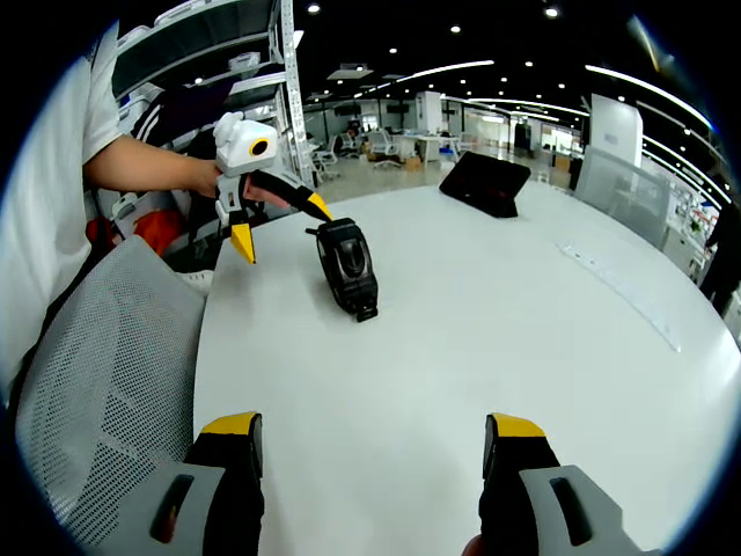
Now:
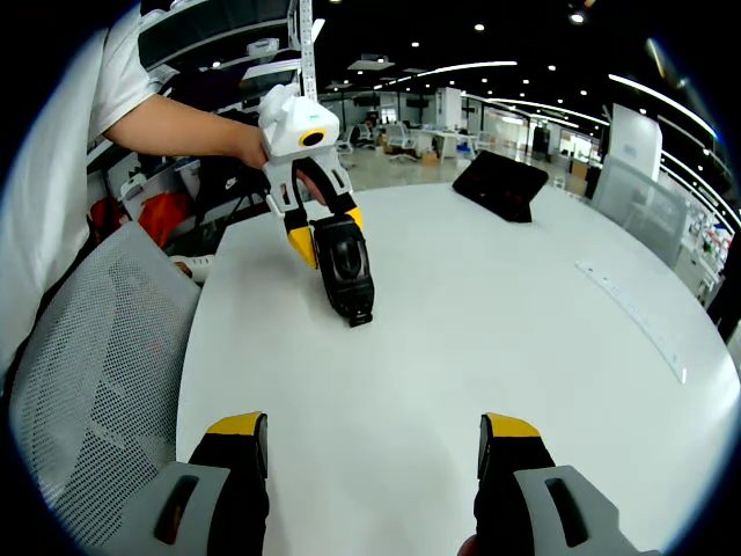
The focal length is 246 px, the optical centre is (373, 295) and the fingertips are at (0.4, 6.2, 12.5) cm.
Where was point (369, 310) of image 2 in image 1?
[374, 306]
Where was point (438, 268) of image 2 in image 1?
[432, 264]
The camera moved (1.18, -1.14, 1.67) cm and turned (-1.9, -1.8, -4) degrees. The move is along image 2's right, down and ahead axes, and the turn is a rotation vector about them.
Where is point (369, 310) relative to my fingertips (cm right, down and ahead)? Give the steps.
Match in image 1: (374, 306)
Lens distortion: small
Without the rotation = (374, 306) rotated by (1.9, 1.8, 4) degrees = (381, 298)
Shift in x = 381 − 369 = 12 px
Pixels from centre = 381 − 373 = 8 px
Depth = (focal length × move right − pixels from centre × move ahead) ÷ shift = (246 × 1.18 − 8 × 1.67) ÷ 12 = (290.28 − 13.36) ÷ 12 = 276.92 ÷ 12 = 23.1 cm
Right of the camera = (x − centre x) × depth ÷ focal length = (369 − 373) × 23.1 ÷ 246 = -0.4 cm
Down from the camera = (y − centre y) × depth ÷ focal length = (310 − 295) × 23.1 ÷ 246 = 1.4 cm
From the fingertips = (right, down, depth) − fingertips = (-0.4, 1.4, 23.1) − (0.4, 6.2, 12.5) = (-0.8, -4.8, 10.6) cm
Would closing now pinch that exact spot? no
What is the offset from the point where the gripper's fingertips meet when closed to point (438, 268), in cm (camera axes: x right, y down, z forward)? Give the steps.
Match in image 1: (432, 264)
Lens distortion: small
Without the rotation = (432, 264) rotated by (1.9, 1.8, 4) degrees = (443, 260)
Shift in y = 260 − 268 = -8 px, too small to triangulate
Depth ≈ 30.7 cm
Right of the camera ≈ 8.3 cm
Down from the camera ≈ -3.5 cm
From the fingertips = (right, down, depth) − fingertips = (8.3, -3.5, 30.7) − (0.4, 6.2, 12.5) = (7.9, -9.7, 18.2) cm
Would closing now pinch that exact spot? no
